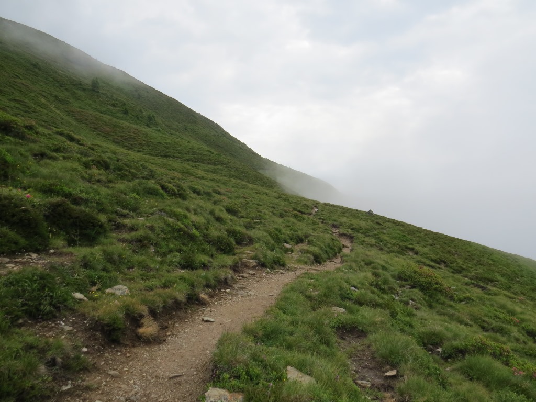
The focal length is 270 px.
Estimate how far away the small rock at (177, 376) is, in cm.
530.1
